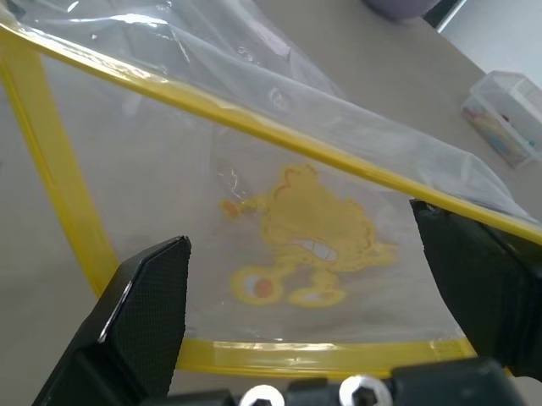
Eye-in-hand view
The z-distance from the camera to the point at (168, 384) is 79 mm.
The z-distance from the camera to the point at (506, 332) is 67 mm.
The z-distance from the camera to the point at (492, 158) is 354 mm.
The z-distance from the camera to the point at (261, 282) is 147 mm.
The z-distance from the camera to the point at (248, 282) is 145 mm.
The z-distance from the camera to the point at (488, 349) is 71 mm.
